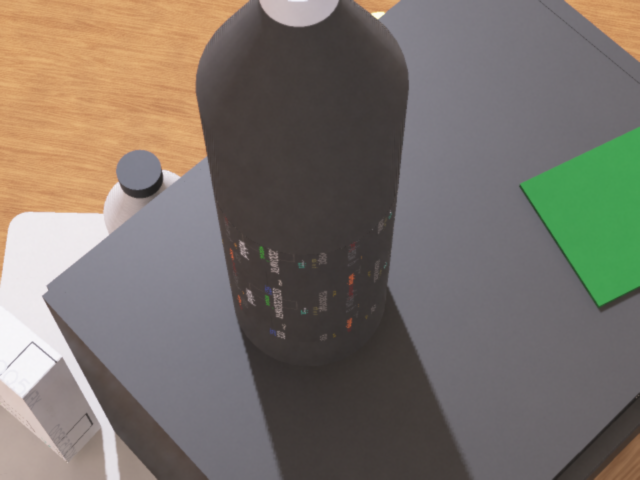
Prompt: I'm trying to tell which is farther from the camera, point x=385, y=265 or point x=56, y=199. Reply in plain English.
Response: Point x=56, y=199 is further.

Prompt: Would point x=355, y=113 be farther from the viewpoint than point x=576, y=31? (Y/N)
Response: N

Prompt: Say the depth of point x=190, y=108. Use mm. A rough figure will do. Reply in plain English.
Response: Somewhere near 2062 millimeters.

Prompt: Range to point x=191, y=422 (mm)? A rough figure will do. Reply in plain English.
Response: About 716 millimeters from the camera.

